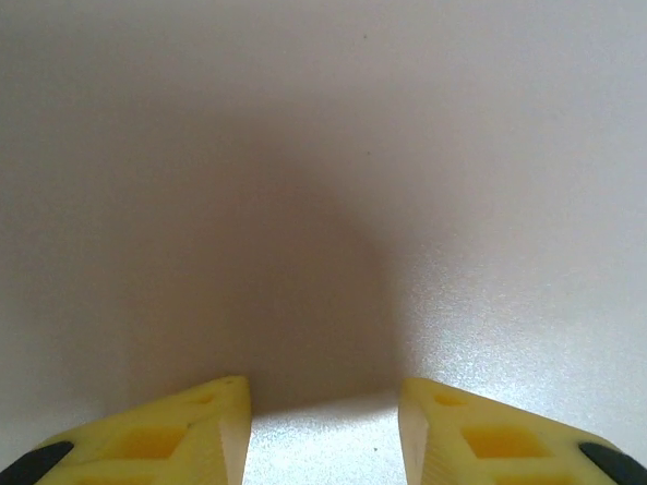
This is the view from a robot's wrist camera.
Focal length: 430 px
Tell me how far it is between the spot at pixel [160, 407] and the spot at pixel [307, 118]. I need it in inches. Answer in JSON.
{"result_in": 2.3}
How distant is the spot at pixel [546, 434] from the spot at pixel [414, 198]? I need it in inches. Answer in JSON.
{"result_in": 1.9}
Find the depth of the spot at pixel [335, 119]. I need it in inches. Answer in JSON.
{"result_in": 3.3}
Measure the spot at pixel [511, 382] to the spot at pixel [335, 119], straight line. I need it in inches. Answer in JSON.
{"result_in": 2.9}
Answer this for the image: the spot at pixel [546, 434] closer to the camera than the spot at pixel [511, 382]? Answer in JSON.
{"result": true}
